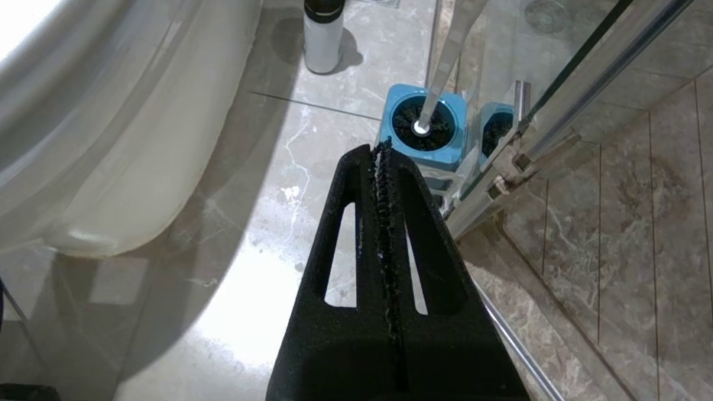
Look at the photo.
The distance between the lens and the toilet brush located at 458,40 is 422 millimeters.
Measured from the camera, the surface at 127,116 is 405 millimeters away.
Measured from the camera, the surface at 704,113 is 802 millimeters away.
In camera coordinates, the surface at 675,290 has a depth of 674 millimeters.
